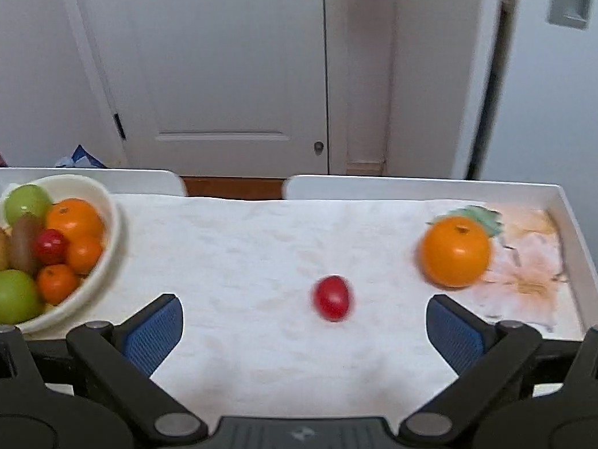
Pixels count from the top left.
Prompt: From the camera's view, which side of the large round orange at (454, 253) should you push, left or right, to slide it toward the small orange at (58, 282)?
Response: Right

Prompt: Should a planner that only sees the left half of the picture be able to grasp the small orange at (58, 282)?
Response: Yes

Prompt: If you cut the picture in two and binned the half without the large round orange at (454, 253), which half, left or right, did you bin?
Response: Left

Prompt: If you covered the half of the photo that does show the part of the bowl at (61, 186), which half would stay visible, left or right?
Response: Right

